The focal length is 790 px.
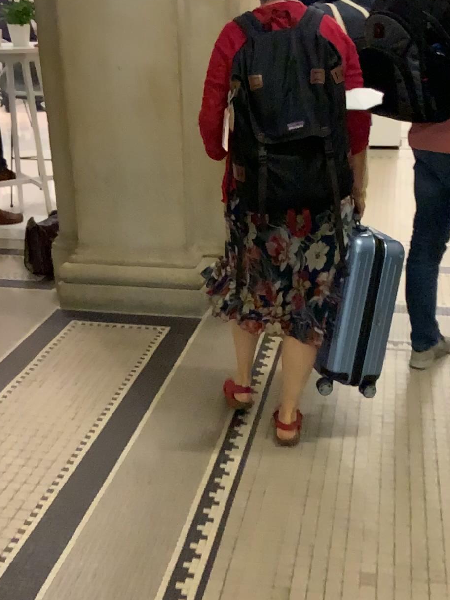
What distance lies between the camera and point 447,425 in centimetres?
275

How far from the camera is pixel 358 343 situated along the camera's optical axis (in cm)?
251

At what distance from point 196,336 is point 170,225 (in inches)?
21.5

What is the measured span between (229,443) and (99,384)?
0.68m

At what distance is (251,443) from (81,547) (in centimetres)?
73

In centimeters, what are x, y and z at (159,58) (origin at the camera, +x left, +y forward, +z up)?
(28, 344, 103)

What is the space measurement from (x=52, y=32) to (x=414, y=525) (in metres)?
2.54

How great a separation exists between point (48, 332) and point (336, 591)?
2.05m

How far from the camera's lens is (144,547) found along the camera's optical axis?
7.20ft

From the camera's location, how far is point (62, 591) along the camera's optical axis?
2027mm

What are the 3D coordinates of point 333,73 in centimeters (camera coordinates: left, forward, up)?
(-29, 218, 62)

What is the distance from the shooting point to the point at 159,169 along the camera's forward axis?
3.62 metres

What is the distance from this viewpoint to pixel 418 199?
3018 millimetres

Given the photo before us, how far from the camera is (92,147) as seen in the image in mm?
3623

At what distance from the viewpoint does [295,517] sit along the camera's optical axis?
7.56 ft

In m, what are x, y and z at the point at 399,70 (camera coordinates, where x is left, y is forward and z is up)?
(-0.57, 2.62, 0.75)

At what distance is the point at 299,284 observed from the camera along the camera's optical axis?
242 centimetres
